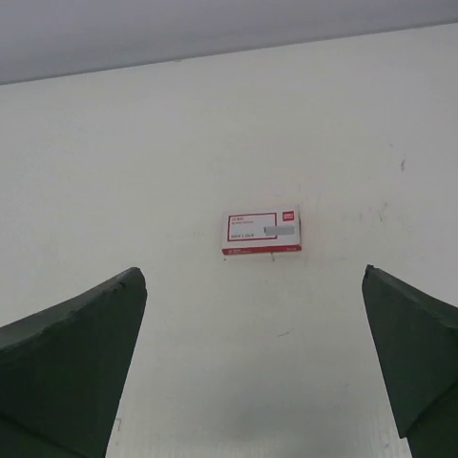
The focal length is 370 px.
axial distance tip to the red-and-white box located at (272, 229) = 0.124 metres
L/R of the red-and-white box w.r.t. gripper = Right
